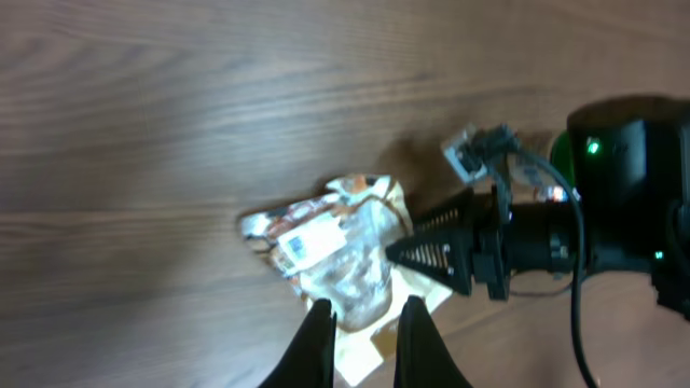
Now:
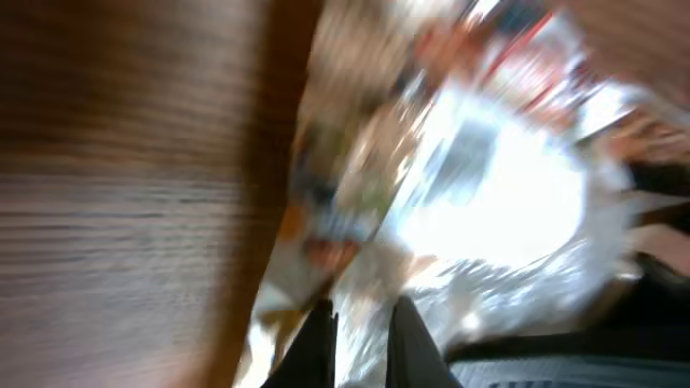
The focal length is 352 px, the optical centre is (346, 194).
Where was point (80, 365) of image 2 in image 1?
[248, 346]
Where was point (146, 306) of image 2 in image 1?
[266, 321]
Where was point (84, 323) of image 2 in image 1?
[249, 328]
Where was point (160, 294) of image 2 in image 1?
[270, 316]
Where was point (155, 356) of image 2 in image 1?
[271, 343]
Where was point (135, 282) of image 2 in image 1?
[262, 312]
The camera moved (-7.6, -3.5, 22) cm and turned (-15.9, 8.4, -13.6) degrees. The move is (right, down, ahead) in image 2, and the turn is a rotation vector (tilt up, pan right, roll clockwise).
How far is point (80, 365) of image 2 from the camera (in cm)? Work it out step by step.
Match in image 1: (248, 346)
Lens distortion: small
Corrected for the turn = (248, 346) rotated by (15.9, -8.4, 13.6) degrees = (177, 214)
Parallax in y = 214 - 365 = -151 px
Pixels from centre = 214 - 194 = 20 px
Depth = (focal length * move down - pixels from centre * move ahead) / parallax = (352 * (-3.5) - 20 * 22) / (-151) = (-1232 - 440) / (-151) = -1672 / (-151) = 11.1 cm
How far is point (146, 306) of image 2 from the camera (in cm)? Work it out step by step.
Match in image 1: (266, 321)
Lens distortion: small
Corrected for the turn = (266, 321) rotated by (15.9, -8.4, 13.6) degrees = (199, 195)
Parallax in y = 195 - 306 = -111 px
Pixels from centre = 195 - 194 = 1 px
Depth = (focal length * move down - pixels from centre * move ahead) / parallax = (352 * (-3.5) - 1 * 22) / (-111) = (-1232 - 22) / (-111) = -1254 / (-111) = 11.3 cm
